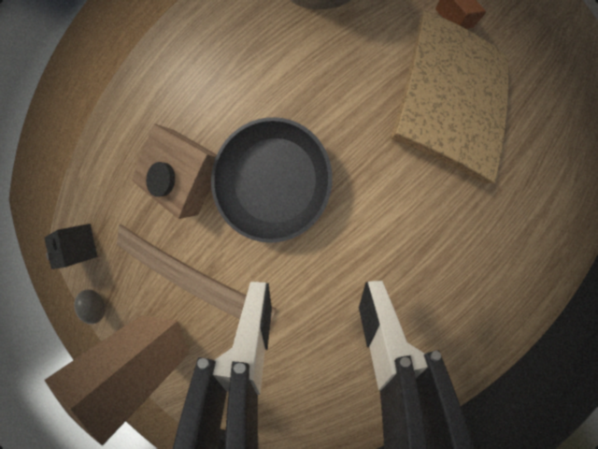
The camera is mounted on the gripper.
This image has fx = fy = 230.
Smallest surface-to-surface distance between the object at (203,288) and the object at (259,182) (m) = 0.067
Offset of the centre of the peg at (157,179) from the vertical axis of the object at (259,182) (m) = 0.098
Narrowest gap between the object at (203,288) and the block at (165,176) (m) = 0.057
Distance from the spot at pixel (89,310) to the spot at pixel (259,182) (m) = 0.324
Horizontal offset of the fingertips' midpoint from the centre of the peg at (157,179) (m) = 0.159
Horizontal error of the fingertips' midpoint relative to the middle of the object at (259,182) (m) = 0.080
